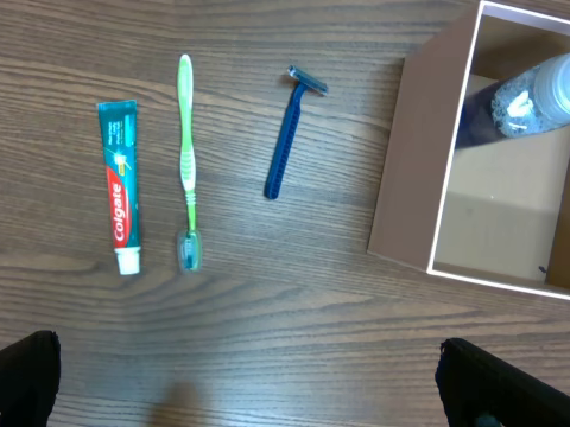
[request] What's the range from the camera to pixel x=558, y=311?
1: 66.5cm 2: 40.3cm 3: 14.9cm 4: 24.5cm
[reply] 2
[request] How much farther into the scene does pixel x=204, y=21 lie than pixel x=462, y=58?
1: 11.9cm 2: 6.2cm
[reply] 2
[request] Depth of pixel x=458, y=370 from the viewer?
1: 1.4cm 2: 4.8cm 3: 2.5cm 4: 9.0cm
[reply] 4
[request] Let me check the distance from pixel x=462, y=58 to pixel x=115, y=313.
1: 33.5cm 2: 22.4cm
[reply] 1
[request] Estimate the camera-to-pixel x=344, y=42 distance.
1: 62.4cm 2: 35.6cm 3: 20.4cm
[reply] 2
